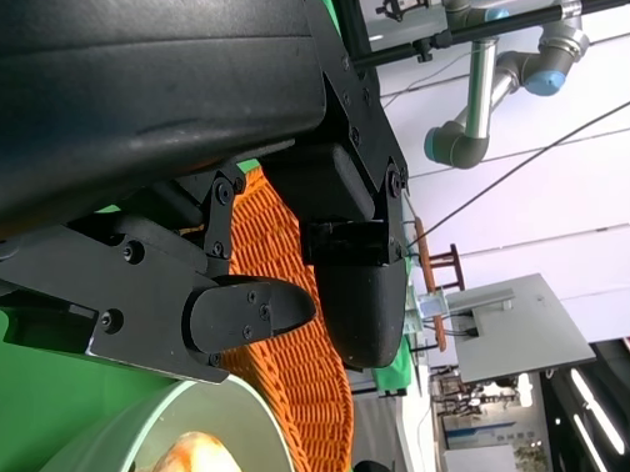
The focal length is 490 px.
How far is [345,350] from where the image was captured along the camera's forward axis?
0.137m

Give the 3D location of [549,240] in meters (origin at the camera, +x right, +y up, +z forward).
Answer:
(0.994, -0.018, 2.021)

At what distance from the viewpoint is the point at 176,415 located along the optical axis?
0.293 m

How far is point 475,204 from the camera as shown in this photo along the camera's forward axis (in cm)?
203.4

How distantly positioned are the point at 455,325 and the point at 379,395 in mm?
571

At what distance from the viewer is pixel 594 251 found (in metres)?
1.992

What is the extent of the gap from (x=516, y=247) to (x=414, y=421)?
108.7 cm

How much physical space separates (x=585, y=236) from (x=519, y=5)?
99.4 cm

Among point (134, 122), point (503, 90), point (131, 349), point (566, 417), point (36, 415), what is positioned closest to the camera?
point (134, 122)

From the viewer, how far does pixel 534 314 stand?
144.1 cm

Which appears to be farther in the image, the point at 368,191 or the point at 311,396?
the point at 311,396

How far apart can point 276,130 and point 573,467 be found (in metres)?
6.065

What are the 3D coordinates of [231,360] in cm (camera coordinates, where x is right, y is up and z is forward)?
(-5.7, -8.6, 33.6)

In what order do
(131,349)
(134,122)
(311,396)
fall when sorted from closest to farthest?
(134,122), (131,349), (311,396)

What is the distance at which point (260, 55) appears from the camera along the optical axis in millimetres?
83

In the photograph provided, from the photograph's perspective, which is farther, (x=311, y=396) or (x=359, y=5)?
(x=359, y=5)

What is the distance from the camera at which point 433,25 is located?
153.8 cm

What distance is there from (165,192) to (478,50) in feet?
4.582

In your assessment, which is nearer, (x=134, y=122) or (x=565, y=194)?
(x=134, y=122)

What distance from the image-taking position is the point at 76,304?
8.2 centimetres

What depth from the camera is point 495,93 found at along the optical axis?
62.26 inches

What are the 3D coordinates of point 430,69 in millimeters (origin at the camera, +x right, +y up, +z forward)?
(431, 620, 1820)

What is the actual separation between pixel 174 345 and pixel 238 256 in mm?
387
